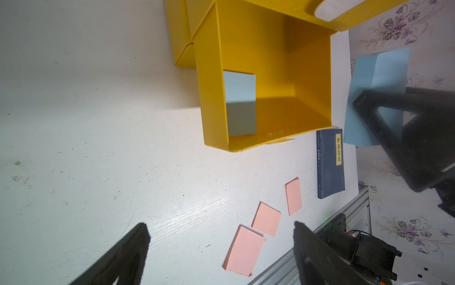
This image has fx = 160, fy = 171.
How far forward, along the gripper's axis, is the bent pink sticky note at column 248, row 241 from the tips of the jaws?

143 mm

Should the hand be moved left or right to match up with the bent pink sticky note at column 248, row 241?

right

